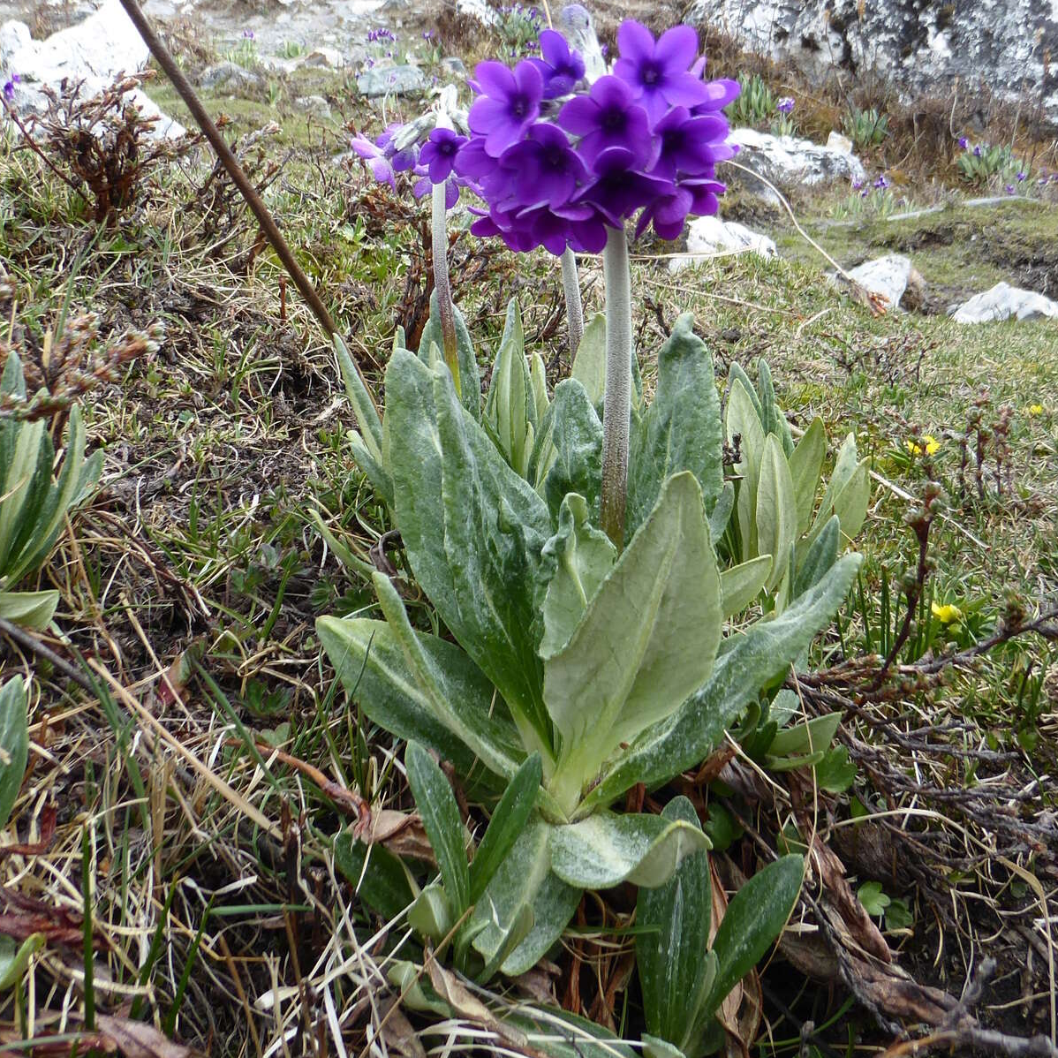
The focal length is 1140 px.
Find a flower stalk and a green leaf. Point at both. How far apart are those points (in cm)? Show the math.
Flower stalk: at (615, 389), depth ≈ 27.3 cm
Green leaf: at (469, 532), depth ≈ 27.6 cm
Gap in the image plane ≈ 4.9 cm
Depth gap = 27.6 - 27.3 = 0.3 cm
Straight-line distance = √(gap in the image plane² + depth gap²) = √(4.9² + 0.3²) = 4.9 cm
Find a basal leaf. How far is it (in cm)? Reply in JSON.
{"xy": [679, 426], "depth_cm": 30.2}
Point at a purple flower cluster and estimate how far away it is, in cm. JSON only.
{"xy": [595, 143], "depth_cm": 24.7}
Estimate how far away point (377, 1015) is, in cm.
23.7
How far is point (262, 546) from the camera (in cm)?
35.6
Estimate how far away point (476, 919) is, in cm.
24.3
